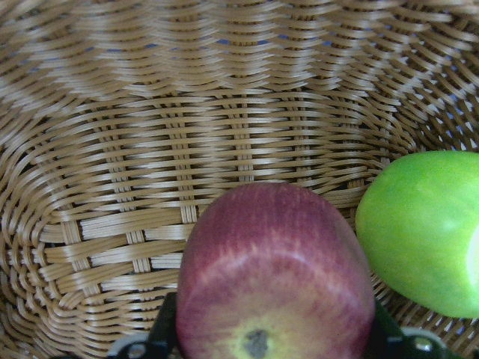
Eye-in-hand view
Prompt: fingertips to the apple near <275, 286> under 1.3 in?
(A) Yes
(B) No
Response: B

